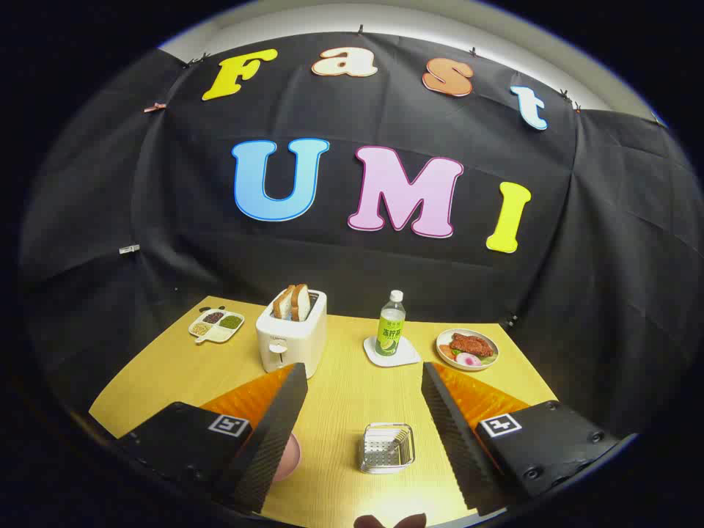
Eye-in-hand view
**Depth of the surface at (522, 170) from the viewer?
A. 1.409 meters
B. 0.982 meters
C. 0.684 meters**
C.

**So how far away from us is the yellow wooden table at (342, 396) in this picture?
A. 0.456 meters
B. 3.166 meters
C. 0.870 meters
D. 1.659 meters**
A.

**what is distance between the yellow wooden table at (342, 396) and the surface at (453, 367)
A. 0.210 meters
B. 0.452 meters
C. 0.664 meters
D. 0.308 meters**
D.

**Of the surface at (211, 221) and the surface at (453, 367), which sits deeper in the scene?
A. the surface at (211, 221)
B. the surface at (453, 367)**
A.

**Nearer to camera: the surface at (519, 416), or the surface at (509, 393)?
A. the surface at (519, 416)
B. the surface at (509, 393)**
A.

